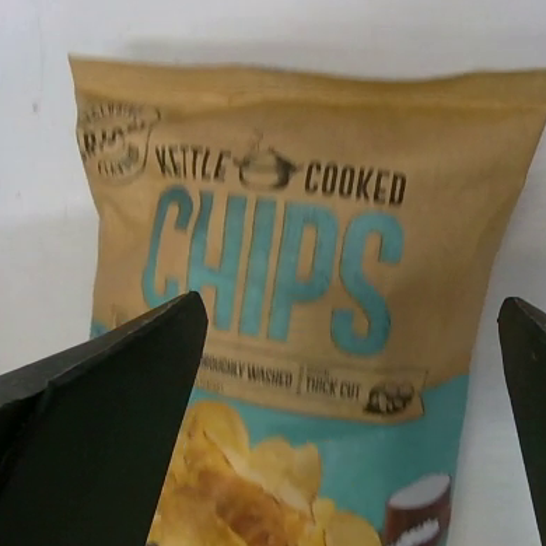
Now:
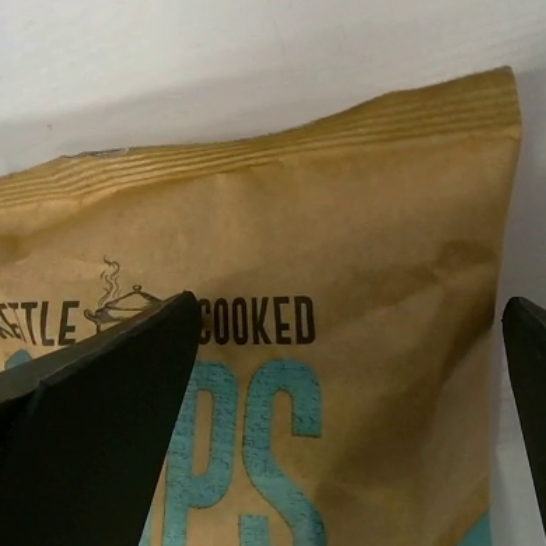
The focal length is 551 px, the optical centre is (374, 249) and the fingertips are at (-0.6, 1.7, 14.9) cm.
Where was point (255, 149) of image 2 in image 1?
[374, 91]
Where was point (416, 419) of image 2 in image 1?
[458, 268]
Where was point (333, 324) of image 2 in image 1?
[416, 197]
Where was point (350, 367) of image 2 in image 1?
[424, 225]
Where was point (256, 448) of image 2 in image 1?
[350, 266]
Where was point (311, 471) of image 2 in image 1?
[388, 286]
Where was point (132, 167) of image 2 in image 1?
[280, 84]
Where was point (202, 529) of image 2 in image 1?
[302, 315]
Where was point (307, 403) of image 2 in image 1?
[392, 242]
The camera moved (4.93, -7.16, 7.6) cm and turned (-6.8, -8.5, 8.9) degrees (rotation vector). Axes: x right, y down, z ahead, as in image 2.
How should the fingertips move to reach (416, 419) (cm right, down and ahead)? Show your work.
In image 1: (458, 268)
Lens distortion: small
With the camera's turn undone = (458, 268) rotated by (6.8, 8.5, -8.9) degrees = (541, 182)
Shift in y = 182 - 419 = -237 px
Pixels from centre = 182 - 249 = -67 px
Depth = (focal length * move down - pixels from centre * move ahead) / shift = (551 * (-7.16) - (-67) * 7.6) / (-237) = (-3945.16 - (-509.2)) / (-237) = -3435.96 / (-237) = 14.5 cm
Right of the camera = (x - centre x) * depth / focal length = (416 - 374) * 14.5 / 551 = 1.1 cm
Down from the camera = (y - centre y) * depth / focal length = (419 - 249) * 14.5 / 551 = 4.5 cm
Offset = (right, down, depth) - fingertips = (1.1, 4.5, 14.5) - (-0.6, 1.7, 14.9) = (1.7, 2.8, -0.4) cm
Would the fingertips close on that exact spot? maybe
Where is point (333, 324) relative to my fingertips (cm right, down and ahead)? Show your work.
In image 1: (416, 197)
Lens distortion: small
With the camera's turn undone = (416, 197) rotated by (6.8, 8.5, -8.9) degrees = (487, 116)
Shift in y = 116 - 324 = -208 px
Pixels from centre = 116 - 249 = -133 px
Depth = (focal length * move down - pixels from centre * move ahead) / shift = (551 * (-7.16) - (-133) * 7.6) / (-208) = (-3945.16 - (-1010.8)) / (-208) = -2934.36 / (-208) = 14.1 cm
Right of the camera = (x - centre x) * depth / focal length = (333 - 374) * 14.1 / 551 = -1.0 cm
Down from the camera = (y - centre y) * depth / focal length = (324 - 249) * 14.1 / 551 = 1.9 cm
Offset = (right, down, depth) - fingertips = (-1.0, 1.9, 14.1) - (-0.6, 1.7, 14.9) = (-0.4, 0.2, -0.8) cm
Would the fingertips close on that exact spot? yes
